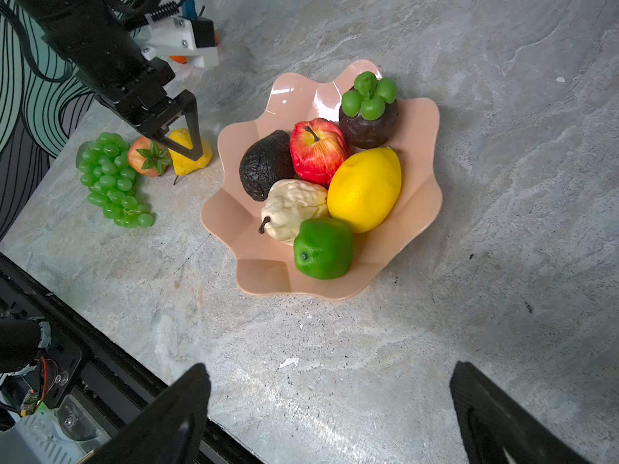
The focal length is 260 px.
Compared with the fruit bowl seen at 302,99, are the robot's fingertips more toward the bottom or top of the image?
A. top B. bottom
B.
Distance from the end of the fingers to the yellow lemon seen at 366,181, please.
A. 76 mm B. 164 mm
B.
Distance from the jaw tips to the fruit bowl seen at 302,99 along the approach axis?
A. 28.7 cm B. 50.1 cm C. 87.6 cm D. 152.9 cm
A.
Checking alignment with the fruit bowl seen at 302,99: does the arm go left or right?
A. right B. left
B.
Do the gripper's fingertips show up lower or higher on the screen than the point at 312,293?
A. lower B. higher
A.
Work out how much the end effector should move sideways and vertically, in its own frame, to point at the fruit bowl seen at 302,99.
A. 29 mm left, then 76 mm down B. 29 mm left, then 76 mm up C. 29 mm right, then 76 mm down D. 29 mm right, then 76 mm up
B.
